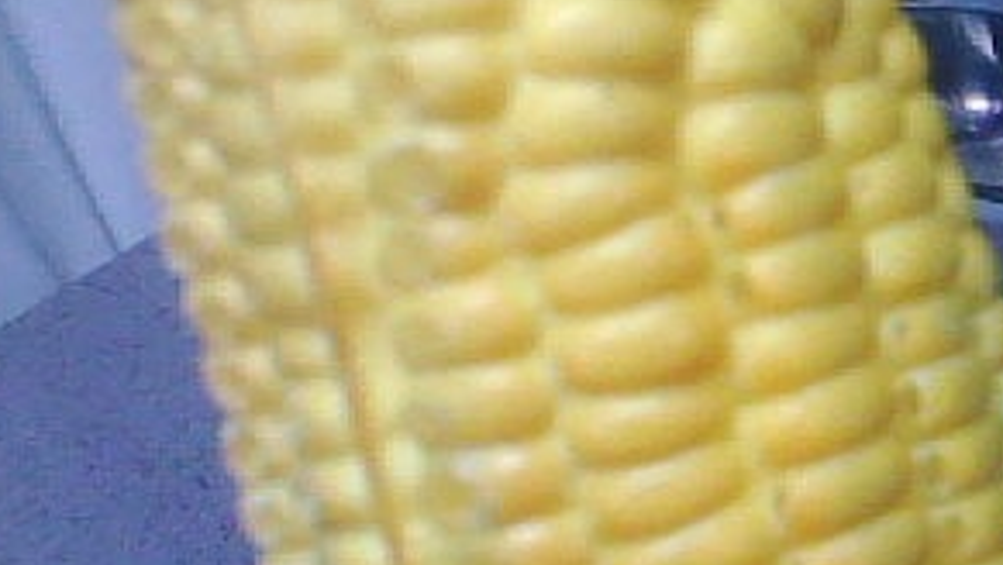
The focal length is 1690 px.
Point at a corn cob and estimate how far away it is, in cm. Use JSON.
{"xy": [660, 511], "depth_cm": 8.5}
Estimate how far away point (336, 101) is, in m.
0.08
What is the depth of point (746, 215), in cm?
8.6
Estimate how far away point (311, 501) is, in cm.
9.1
